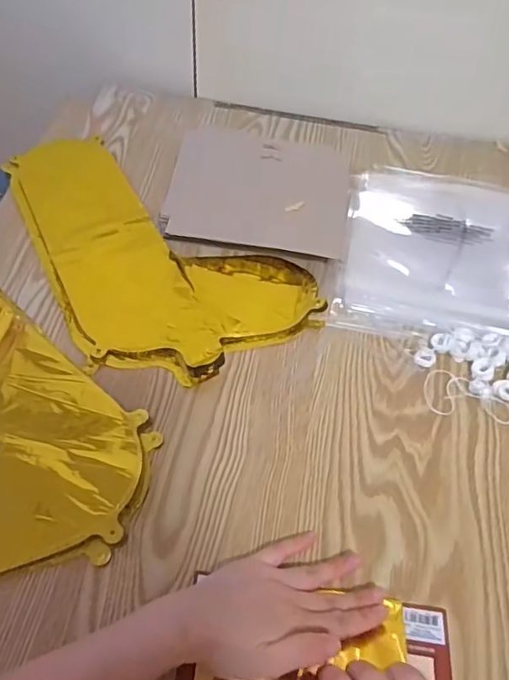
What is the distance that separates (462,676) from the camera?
392 mm

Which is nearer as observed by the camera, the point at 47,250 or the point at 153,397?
the point at 153,397

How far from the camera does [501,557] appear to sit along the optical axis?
1.479 feet

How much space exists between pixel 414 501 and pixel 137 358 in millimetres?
289

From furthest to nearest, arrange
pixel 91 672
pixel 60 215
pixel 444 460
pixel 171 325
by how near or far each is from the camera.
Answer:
pixel 60 215 > pixel 171 325 > pixel 444 460 > pixel 91 672

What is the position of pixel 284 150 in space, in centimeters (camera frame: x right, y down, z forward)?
(3.7, -24.2, 71.6)

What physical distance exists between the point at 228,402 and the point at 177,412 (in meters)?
0.05

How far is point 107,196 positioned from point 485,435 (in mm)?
493

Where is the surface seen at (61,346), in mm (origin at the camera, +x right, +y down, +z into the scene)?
(-194, 7, 537)

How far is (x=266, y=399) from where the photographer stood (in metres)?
0.52

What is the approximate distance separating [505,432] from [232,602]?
0.31 meters

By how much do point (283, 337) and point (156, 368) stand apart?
0.436 ft

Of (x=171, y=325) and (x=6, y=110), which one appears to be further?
(x=6, y=110)

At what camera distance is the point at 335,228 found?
66.6cm

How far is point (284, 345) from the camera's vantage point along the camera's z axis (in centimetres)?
55.8

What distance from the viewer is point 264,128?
0.79 meters

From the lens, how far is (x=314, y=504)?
0.46 m

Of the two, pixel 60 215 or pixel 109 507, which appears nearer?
pixel 109 507

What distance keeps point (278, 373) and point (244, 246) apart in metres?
0.18

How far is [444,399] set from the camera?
0.53 metres

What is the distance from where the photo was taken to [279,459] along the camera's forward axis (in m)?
0.48

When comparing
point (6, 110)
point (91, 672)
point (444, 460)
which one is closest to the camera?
point (91, 672)

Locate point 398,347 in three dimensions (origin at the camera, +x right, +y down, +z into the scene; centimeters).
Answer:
(14.7, 0.8, 56.9)
